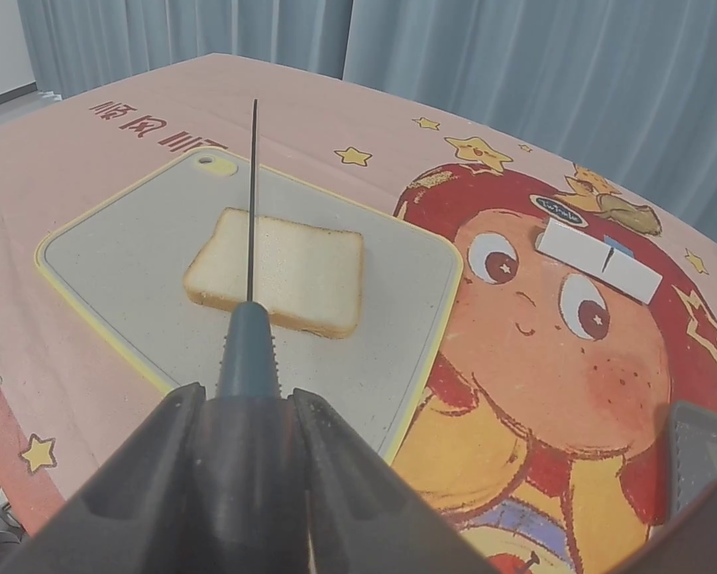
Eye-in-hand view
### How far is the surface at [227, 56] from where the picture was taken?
approx. 52.0 centimeters

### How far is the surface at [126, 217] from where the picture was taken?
approx. 21.0 centimeters

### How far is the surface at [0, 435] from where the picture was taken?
approx. 10.4 centimeters

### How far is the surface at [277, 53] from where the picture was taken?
approx. 95.0 centimeters

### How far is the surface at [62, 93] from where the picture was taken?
approx. 168.6 centimeters

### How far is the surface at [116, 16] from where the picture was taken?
approx. 106.9 centimeters

